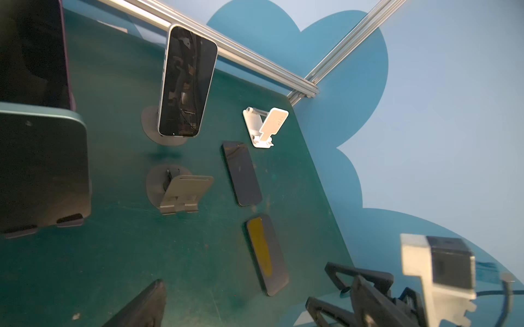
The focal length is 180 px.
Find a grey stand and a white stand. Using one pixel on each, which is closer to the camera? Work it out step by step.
Grey stand: pixel (175, 190), depth ~ 25.6 cm
White stand: pixel (261, 130), depth ~ 45.6 cm
Comparison: 25.6 < 45.6
Closer to the camera: grey stand
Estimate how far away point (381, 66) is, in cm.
53.0
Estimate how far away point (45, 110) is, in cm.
11.7
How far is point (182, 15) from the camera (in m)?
0.355
